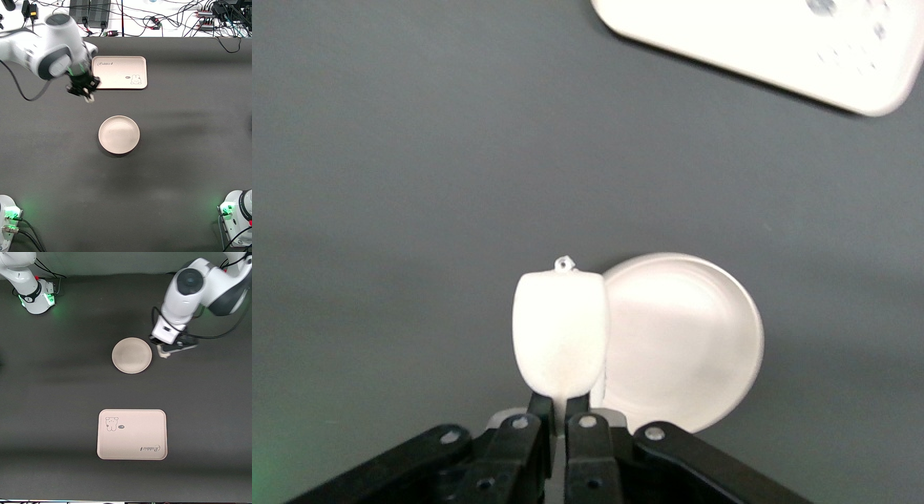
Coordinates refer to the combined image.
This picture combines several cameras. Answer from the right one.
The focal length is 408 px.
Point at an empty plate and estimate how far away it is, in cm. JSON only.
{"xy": [693, 336], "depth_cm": 42.2}
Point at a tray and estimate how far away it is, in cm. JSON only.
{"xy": [756, 43], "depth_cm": 36.1}
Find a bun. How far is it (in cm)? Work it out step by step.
Position in the image: (560, 331)
Endpoints: (512, 333), (606, 333)
Size in the image = 606 - 512 = 94 px
Real size ≈ 3.3 cm
Distance from the camera = focal length * real size / size in the image = 408 * 3.3 / 94 = 14.3 cm
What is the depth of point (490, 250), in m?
0.394
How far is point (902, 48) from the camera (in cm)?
36.9
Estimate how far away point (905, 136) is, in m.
0.392
